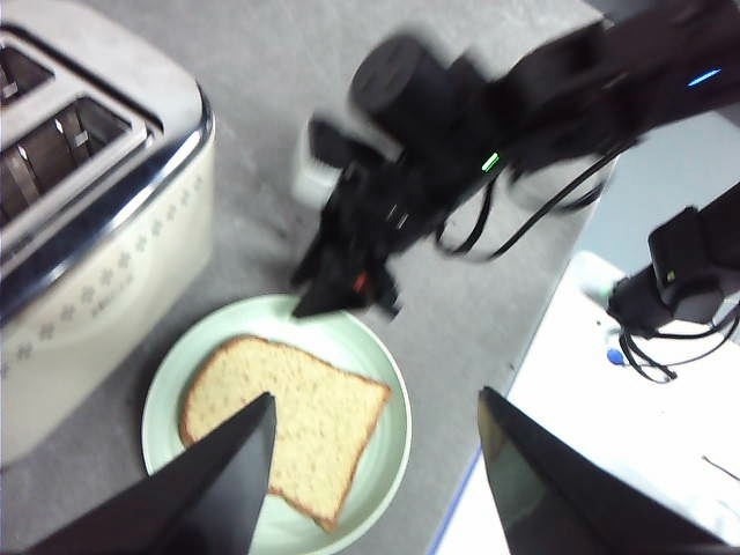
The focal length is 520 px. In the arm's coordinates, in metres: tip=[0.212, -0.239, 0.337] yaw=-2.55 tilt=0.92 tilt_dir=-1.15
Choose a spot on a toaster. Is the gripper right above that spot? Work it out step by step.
Toaster: pixel (106, 138)
Going straight down, the gripper lands at: (289, 536)
Offset right in the picture ≈ -0.135 m
Offset up in the picture ≈ 0.195 m
Picture right, in the arm's axes = (cos(yaw), sin(yaw)) = (cos(-2.55), sin(-2.55)) = (-0.830, -0.558)
Picture up, in the arm's axes = (-sin(yaw), cos(yaw)) = (0.558, -0.830)
Move = offset right × picture right + offset up × picture up = -0.135 × (-0.830, -0.558) + 0.195 × (0.558, -0.830) = (0.221, -0.087) m
Target = tip + move = (0.212, -0.239) + (0.221, -0.087) = (0.433, -0.326) m
Length of the move = √(0.221² + (-0.087)²) = 0.238 m
Lined up (within 0.02 m)? 0.238 ≥ 0.02, so no
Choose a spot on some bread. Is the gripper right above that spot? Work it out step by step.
Bread: pixel (330, 407)
Going straight down, the gripper lands at: (289, 536)
Offset right in the picture ≈ 0.025 m
Offset up in the picture ≈ 0.095 m
Picture right, in the arm's axes = (cos(yaw), sin(yaw)) = (cos(-2.55), sin(-2.55)) = (-0.830, -0.558)
Picture up, in the arm's axes = (-sin(yaw), cos(yaw)) = (0.558, -0.830)
Move = offset right × picture right + offset up × picture up = 0.025 × (-0.830, -0.558) + 0.095 × (0.558, -0.830) = (0.032, -0.093) m
Target = tip + move = (0.212, -0.239) + (0.032, -0.093) = (0.244, -0.332) m
Length of the move = √(0.032² + (-0.093)²) = 0.098 m
Lined up (within 0.02 m)? 0.098 ≥ 0.02, so no
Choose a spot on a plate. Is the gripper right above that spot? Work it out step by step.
Plate: pixel (338, 338)
Going straight down, the gripper lands at: (289, 536)
Offset right in the picture ≈ 0.029 m
Offset up in the picture ≈ 0.158 m
Picture right, in the arm's axes = (cos(yaw), sin(yaw)) = (cos(-2.55), sin(-2.55)) = (-0.830, -0.558)
Picture up, in the arm's axes = (-sin(yaw), cos(yaw)) = (0.558, -0.830)
Move = offset right × picture right + offset up × picture up = 0.029 × (-0.830, -0.558) + 0.158 × (0.558, -0.830) = (0.064, -0.147) m
Target = tip + move = (0.212, -0.239) + (0.064, -0.147) = (0.276, -0.386) m
Length of the move = √(0.064² + (-0.147)²) = 0.160 m
Lined up (within 0.02 m)? 0.160 ≥ 0.02, so no
